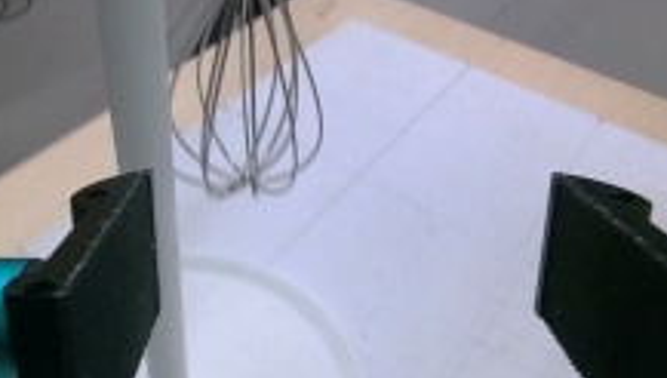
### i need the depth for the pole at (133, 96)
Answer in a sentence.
Measured from the camera, the pole at (133, 96) is 19.4 centimetres away.

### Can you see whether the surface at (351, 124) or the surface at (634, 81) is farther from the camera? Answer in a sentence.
Of the surface at (351, 124) and the surface at (634, 81), the one with the larger depth is the surface at (634, 81).

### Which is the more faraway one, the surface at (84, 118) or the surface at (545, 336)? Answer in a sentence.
Between the surface at (545, 336) and the surface at (84, 118), the one that lies farther from the camera is the surface at (84, 118).

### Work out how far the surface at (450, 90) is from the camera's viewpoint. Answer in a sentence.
The estimated depth of the surface at (450, 90) from the camera is 59.7 centimetres.

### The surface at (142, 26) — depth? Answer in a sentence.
From the lens, the surface at (142, 26) is about 18.1 centimetres away.

